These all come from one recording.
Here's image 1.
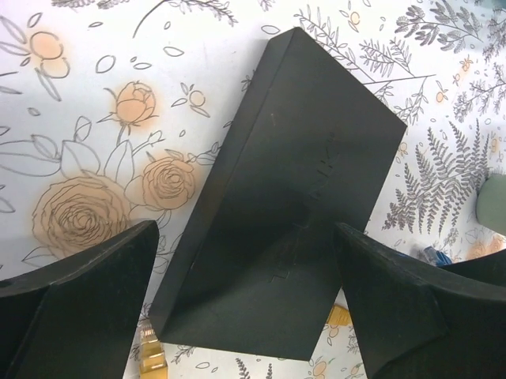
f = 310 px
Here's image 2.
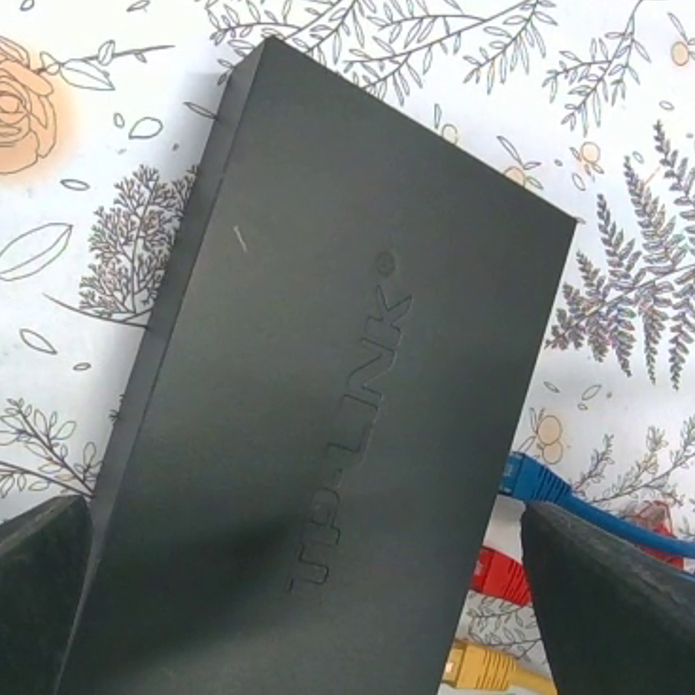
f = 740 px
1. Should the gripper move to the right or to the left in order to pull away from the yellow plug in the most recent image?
left
